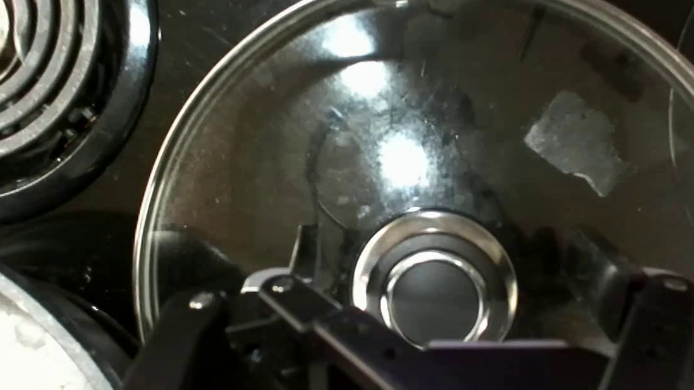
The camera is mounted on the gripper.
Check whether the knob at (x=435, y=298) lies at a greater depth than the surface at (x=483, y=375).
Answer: yes
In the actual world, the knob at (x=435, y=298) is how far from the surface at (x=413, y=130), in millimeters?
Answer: 74
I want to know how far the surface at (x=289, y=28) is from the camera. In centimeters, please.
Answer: 20.4
